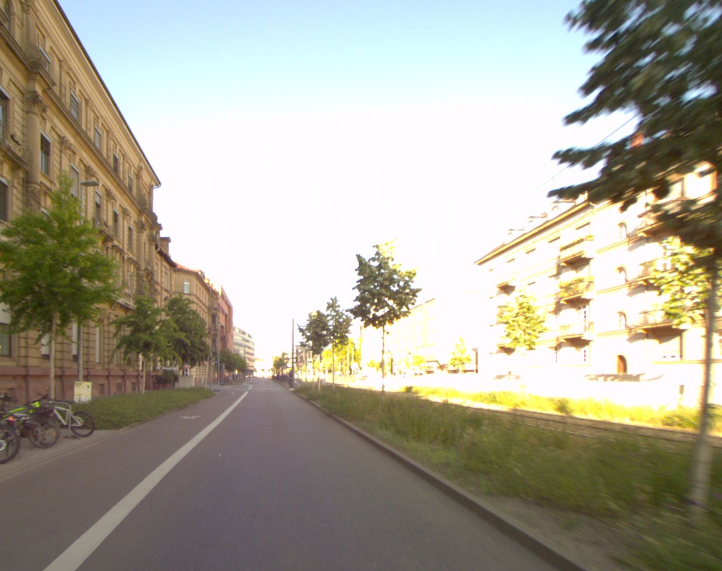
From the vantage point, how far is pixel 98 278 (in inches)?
532

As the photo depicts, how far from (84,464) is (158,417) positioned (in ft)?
27.3

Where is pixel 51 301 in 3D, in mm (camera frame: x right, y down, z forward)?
(-8879, 287, 11530)

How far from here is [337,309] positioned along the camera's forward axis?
2409 centimetres

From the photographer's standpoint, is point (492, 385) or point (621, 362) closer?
point (492, 385)

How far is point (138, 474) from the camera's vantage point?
648 centimetres

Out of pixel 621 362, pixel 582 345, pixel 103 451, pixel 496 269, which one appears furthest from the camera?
pixel 496 269

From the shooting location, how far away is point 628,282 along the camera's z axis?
37027 mm

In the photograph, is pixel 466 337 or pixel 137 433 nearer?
pixel 137 433

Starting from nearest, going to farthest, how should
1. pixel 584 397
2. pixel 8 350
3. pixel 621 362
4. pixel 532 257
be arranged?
pixel 8 350 → pixel 584 397 → pixel 621 362 → pixel 532 257

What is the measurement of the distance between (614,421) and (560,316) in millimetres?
28670

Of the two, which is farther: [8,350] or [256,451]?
[8,350]

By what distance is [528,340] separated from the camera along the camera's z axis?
2575cm

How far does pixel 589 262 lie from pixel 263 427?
34.9 metres

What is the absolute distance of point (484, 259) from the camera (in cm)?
5791

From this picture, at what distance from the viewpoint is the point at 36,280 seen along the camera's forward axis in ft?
37.1

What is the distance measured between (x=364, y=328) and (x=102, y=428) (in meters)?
8.31

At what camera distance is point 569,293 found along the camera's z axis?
4221 centimetres

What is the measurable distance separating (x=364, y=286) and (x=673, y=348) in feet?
89.6

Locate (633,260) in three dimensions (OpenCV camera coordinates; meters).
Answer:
(17.83, -1.13, 37.02)

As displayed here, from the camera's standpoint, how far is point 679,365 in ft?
106

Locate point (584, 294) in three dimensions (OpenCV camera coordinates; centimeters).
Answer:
(1639, 118, 4007)

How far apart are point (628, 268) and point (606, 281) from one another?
212cm
